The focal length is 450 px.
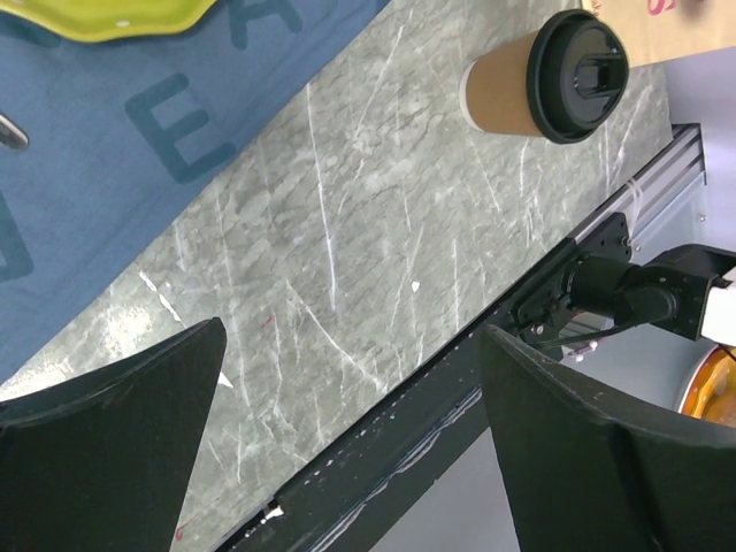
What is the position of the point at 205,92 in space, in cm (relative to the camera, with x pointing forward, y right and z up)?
(27.9, -10.0, 11.6)

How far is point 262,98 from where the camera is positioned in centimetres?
29.7

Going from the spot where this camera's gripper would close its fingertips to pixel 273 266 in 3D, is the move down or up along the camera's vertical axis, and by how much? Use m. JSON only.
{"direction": "up", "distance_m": 0.027}

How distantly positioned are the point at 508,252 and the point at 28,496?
0.44m

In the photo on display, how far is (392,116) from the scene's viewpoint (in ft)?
1.16

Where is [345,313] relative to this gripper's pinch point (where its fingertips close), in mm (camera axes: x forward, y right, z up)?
(221, -11, -11)

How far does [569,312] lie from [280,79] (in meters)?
0.39

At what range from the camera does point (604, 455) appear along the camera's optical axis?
0.07m

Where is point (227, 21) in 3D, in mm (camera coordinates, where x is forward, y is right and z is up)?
(276, -86, 160)

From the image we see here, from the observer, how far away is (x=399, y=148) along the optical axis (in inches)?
14.32

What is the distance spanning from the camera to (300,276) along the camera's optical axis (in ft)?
1.12

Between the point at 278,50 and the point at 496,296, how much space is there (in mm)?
302

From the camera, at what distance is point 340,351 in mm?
375

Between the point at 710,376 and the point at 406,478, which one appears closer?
the point at 406,478

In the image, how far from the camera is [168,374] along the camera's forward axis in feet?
0.36

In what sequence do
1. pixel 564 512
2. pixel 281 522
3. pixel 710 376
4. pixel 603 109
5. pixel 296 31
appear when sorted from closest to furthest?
pixel 564 512 < pixel 296 31 < pixel 603 109 < pixel 281 522 < pixel 710 376

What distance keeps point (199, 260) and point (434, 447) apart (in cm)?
29.5

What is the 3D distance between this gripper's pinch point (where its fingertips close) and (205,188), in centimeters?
19.0

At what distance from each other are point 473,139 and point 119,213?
0.29 m

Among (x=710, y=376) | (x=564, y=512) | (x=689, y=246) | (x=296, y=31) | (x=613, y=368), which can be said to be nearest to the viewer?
(x=564, y=512)

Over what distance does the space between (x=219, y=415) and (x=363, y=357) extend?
0.13 meters

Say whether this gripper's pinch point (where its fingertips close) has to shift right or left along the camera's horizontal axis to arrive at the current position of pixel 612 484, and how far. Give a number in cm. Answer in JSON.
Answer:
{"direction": "right", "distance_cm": 4.3}

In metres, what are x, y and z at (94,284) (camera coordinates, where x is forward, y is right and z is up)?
(0.268, -0.163, -0.003)

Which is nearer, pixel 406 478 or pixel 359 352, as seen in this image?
pixel 359 352

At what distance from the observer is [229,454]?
0.34 metres

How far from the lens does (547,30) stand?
297 mm

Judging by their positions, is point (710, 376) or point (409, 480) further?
point (710, 376)
